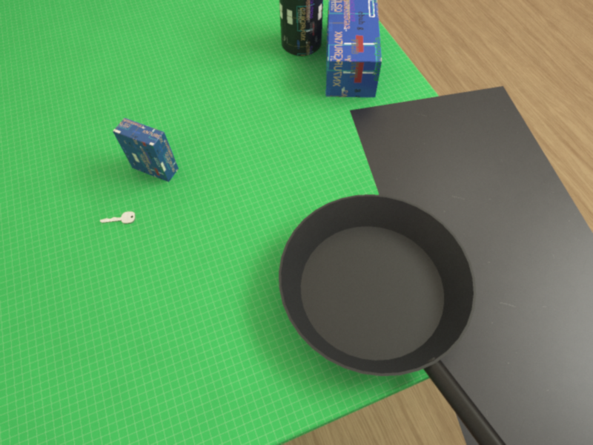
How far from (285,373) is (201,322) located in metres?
0.125

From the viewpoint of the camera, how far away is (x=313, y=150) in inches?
28.10

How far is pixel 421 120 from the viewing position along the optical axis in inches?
29.23

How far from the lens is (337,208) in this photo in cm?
61.6

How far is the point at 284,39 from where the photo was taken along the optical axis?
80.8cm

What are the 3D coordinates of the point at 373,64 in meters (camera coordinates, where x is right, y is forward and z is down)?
(0.122, 0.711, -0.248)

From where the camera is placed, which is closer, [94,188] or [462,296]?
[462,296]

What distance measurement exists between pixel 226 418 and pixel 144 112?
509mm

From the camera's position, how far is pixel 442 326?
1.817 feet

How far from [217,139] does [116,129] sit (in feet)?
0.522

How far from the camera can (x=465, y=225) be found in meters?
0.641

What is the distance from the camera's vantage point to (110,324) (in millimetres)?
576

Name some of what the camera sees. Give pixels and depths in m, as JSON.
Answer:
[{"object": "pan", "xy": [383, 293], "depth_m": 0.587}, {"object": "box", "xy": [353, 48], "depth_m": 0.721}]

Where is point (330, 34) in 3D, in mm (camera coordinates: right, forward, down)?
(55, 739, -307)

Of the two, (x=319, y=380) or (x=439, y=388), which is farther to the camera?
(x=319, y=380)

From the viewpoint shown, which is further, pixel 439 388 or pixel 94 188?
pixel 94 188

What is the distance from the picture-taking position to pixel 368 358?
1.787 ft

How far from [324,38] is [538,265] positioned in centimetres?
54.4
